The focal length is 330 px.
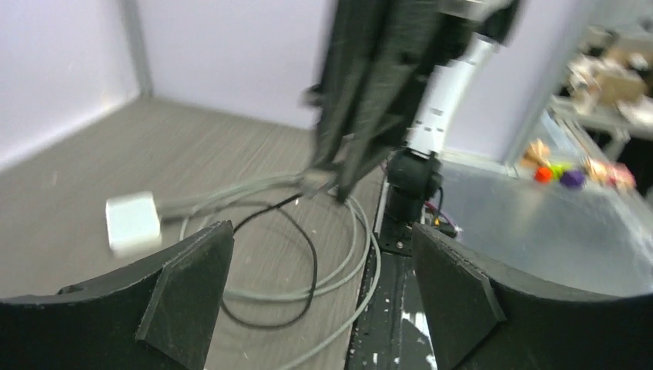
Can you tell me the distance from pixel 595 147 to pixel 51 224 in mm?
1326

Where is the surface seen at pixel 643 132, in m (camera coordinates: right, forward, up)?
(1.039, 1.079, 0.180)

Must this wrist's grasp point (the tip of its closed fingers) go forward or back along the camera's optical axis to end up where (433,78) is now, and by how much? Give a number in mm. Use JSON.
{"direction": "forward", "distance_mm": 52}

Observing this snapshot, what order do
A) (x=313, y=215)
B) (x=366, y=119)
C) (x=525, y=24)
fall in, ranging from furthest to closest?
(x=525, y=24)
(x=313, y=215)
(x=366, y=119)

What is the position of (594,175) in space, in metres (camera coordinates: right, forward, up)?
(0.667, 0.818, 0.030)

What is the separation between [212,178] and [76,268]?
27.2 cm

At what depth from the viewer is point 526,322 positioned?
0.064 m

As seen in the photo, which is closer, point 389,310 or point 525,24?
point 389,310

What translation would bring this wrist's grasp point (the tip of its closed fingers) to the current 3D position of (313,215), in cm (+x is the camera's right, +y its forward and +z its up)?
(-2.2, 46.4, -3.4)

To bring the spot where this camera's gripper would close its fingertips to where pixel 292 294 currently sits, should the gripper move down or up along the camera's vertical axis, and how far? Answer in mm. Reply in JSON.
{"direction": "down", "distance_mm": 134}

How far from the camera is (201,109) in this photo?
90.9 centimetres

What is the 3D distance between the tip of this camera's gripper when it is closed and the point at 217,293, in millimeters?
51

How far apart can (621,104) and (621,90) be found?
0.166ft

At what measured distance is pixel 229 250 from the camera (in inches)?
5.72

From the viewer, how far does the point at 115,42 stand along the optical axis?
83.9cm

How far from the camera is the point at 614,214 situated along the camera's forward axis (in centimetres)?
71.1

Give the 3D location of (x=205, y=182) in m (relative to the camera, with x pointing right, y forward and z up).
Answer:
(-0.239, 0.658, 0.010)

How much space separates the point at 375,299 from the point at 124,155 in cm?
59.2

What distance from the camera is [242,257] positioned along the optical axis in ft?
1.702

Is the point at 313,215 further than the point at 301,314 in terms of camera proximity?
Yes

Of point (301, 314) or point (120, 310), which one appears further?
point (301, 314)

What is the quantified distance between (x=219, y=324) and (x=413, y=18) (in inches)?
16.29

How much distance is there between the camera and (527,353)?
0.209 ft

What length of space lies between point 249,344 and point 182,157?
1.494 feet

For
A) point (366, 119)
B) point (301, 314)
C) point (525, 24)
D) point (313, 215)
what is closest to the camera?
point (366, 119)

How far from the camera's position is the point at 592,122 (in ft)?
3.659

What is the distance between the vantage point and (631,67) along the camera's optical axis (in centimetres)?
125.1
